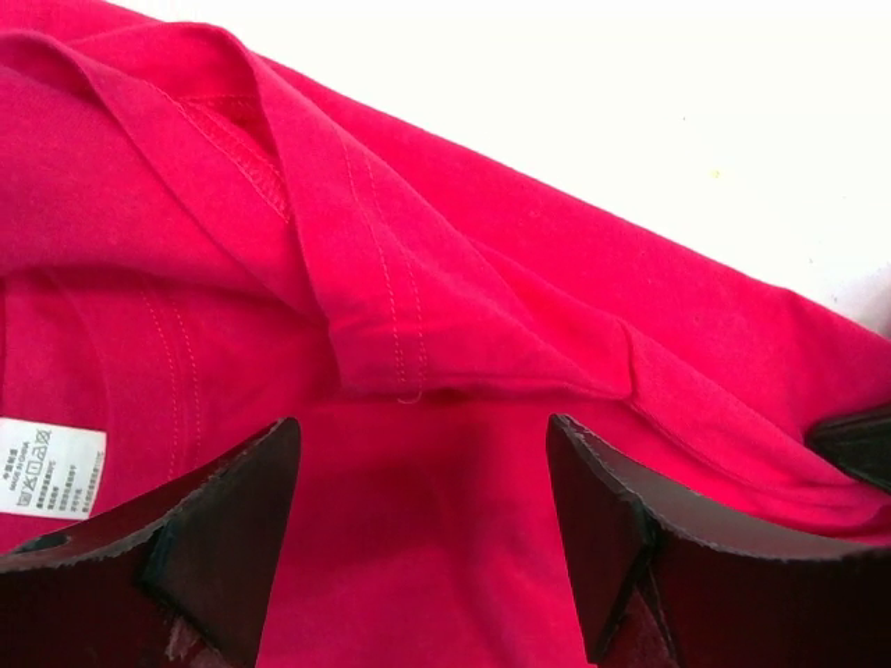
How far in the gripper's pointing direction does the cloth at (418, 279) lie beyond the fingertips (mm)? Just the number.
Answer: 22
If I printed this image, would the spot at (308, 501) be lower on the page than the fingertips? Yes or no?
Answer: yes
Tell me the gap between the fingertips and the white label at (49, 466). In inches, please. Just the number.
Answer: 4.2
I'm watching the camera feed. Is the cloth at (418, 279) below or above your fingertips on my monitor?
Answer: above
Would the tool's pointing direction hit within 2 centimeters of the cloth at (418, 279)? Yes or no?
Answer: no
